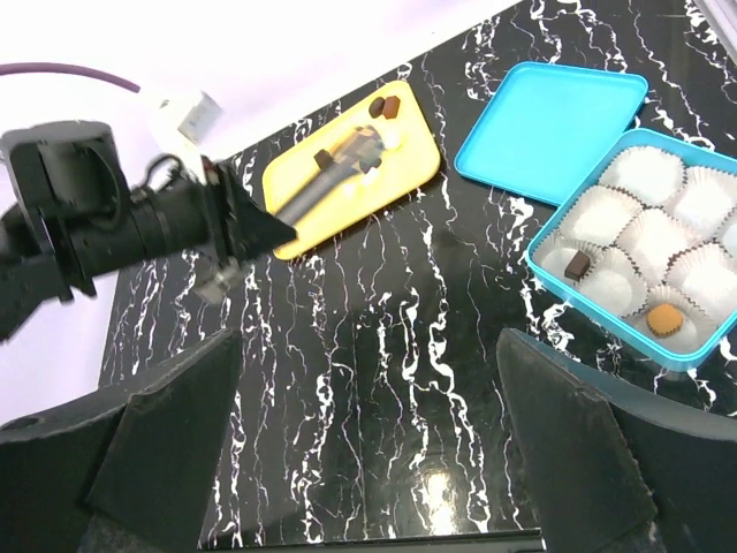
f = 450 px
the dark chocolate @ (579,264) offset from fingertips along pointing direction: 23.7 cm
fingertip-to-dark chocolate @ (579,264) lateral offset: 22.1 cm to the right
